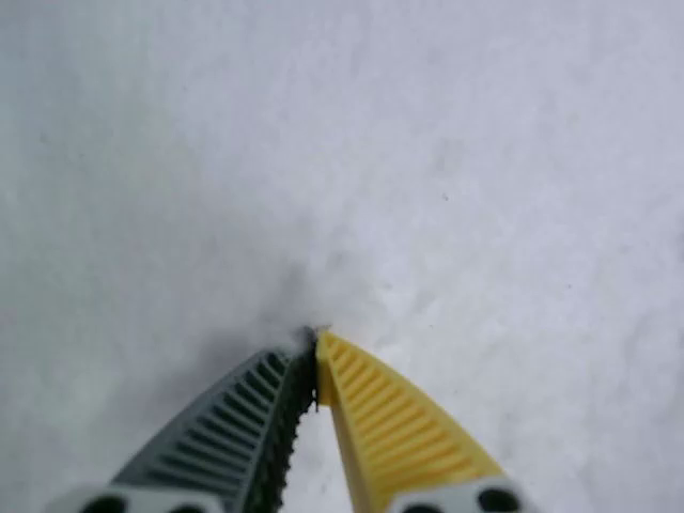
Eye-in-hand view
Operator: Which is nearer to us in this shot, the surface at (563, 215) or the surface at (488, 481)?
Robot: The surface at (488, 481), I think.
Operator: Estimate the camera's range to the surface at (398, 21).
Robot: That's 12.4 cm.
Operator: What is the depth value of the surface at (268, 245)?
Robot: Maybe 12.6 cm.
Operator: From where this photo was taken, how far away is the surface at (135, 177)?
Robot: It's 12.4 cm away.
